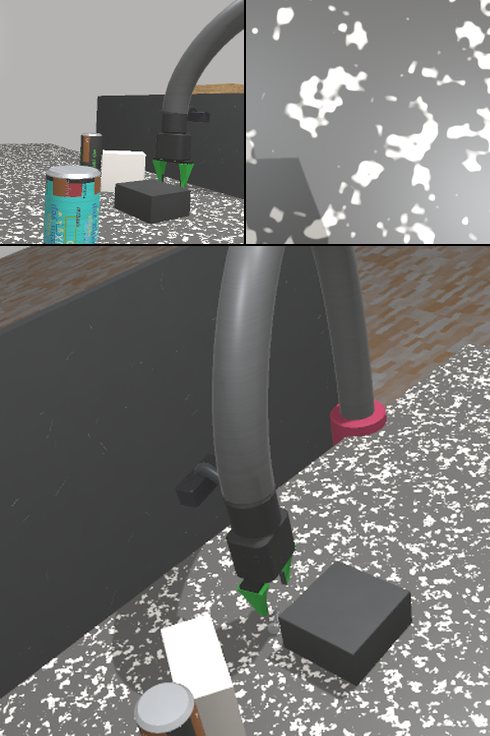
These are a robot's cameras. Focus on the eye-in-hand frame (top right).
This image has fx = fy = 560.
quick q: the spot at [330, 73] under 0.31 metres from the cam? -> yes
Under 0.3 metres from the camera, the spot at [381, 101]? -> yes
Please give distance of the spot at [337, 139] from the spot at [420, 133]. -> 0.026 metres
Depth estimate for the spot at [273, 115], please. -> 0.172 metres
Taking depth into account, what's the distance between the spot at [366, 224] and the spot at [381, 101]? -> 0.040 metres
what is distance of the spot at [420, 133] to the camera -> 0.178 metres
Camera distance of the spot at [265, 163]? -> 0.173 metres
